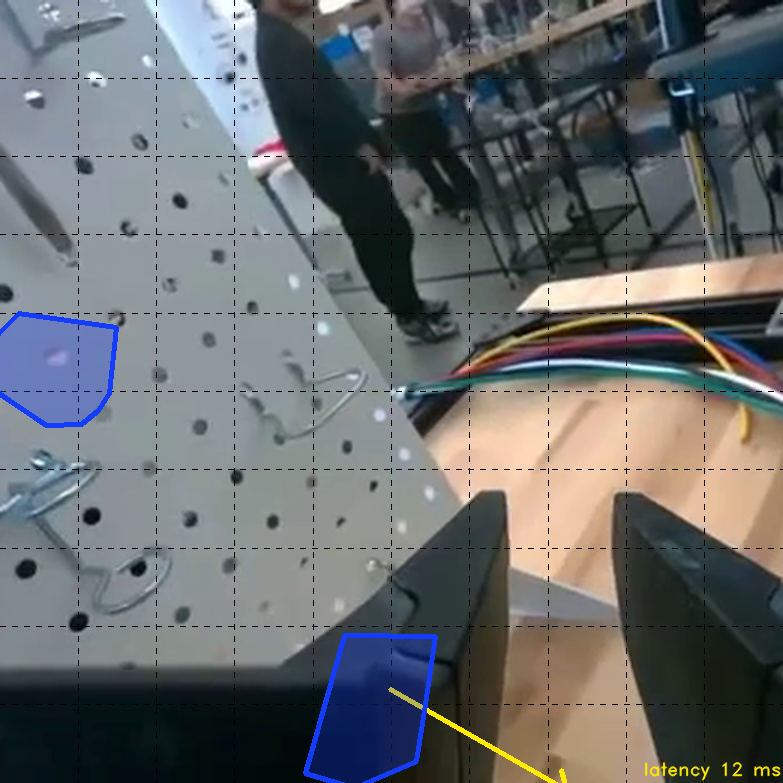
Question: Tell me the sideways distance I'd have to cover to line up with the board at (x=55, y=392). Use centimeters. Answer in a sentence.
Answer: It's 15.7 cm to the left.

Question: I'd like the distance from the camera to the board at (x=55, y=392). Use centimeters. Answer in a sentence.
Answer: It's 23.2 cm away.

